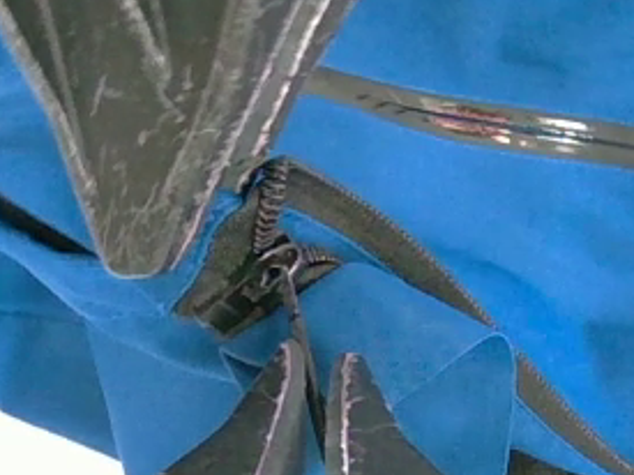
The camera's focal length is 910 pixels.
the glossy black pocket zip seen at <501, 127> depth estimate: 13 inches
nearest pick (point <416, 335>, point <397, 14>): Point <416, 335>
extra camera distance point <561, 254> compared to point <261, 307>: 7 inches
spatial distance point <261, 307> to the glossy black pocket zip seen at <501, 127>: 7 inches
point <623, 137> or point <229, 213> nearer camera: Point <229, 213>
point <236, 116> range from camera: 5 inches
